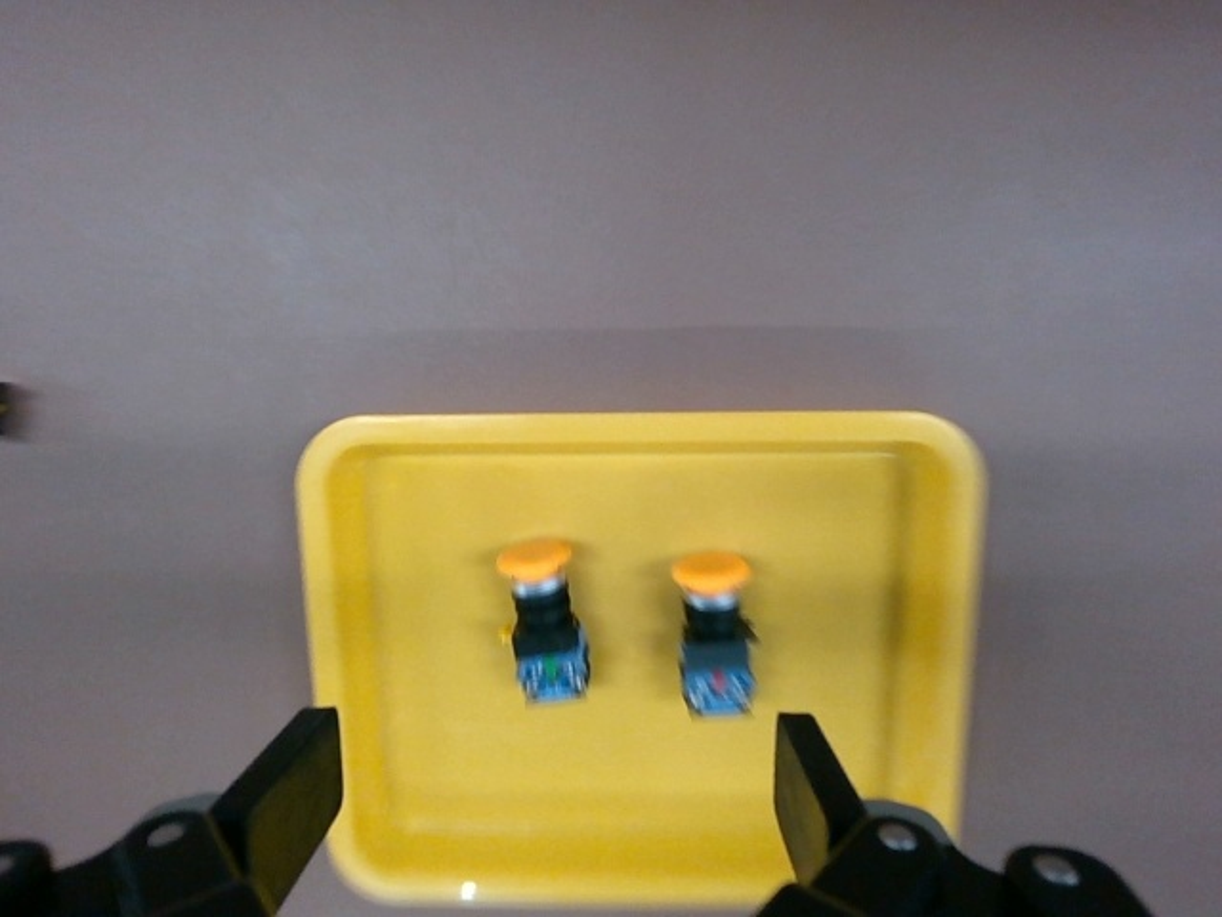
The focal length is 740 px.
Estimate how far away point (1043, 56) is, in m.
0.342
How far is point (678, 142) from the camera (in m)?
0.354
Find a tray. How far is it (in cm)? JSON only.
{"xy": [422, 805], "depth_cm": 41.5}
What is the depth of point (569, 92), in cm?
35.3
